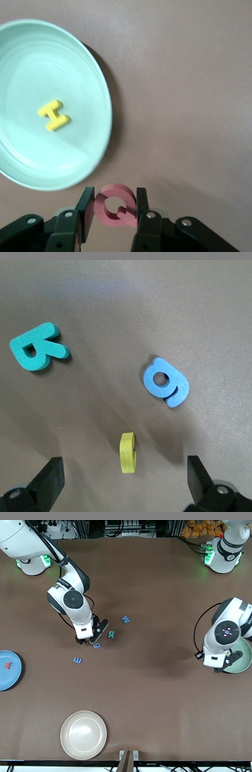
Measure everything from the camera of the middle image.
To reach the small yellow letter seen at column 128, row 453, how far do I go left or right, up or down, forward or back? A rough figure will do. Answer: 0 inches right; 1 inch up; 1 inch back
